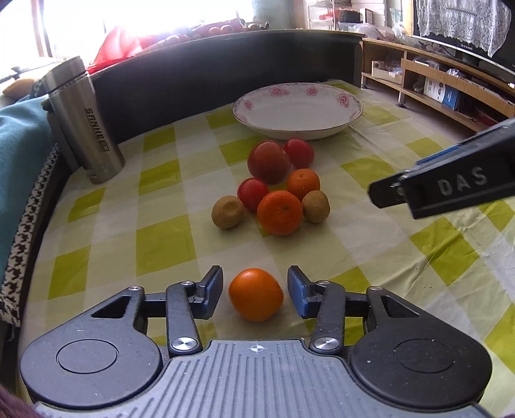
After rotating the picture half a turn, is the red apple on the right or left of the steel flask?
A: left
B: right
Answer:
A
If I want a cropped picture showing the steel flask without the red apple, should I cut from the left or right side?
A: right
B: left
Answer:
A
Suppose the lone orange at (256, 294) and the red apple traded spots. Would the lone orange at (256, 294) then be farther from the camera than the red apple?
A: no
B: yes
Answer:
B
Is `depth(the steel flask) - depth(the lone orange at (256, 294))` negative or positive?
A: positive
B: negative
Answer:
A
